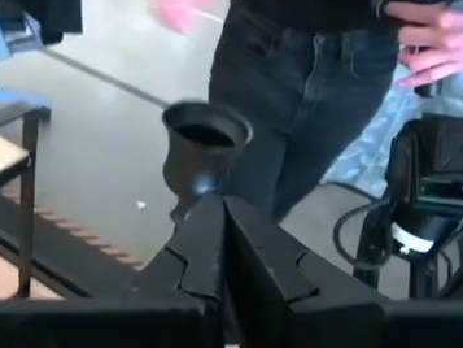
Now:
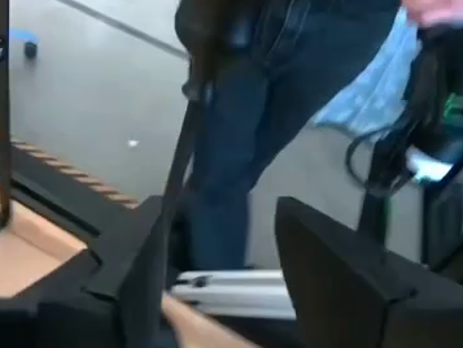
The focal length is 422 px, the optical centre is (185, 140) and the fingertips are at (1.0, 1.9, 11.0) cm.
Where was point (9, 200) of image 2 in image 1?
[29, 278]
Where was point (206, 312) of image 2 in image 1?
out of view
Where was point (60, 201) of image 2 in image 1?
[72, 277]
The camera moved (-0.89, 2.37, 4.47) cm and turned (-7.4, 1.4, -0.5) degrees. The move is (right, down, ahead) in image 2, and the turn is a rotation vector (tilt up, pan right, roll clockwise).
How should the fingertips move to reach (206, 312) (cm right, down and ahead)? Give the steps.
Match in image 1: out of view, so can't triangulate
Estimated depth ≈ 27.3 cm
Right of the camera = (x - centre x) · depth / focal length = (206 - 185) · 27.3 / 422 = 1.4 cm
Down from the camera = (y - centre y) · depth / focal length = (312 - 140) · 27.3 / 422 = 11.1 cm
Offset = (right, down, depth) - fingertips = (1.4, 11.1, 27.3) - (1.0, 1.9, 11.0) = (0.4, 9.2, 16.3) cm
Between the fingers? no
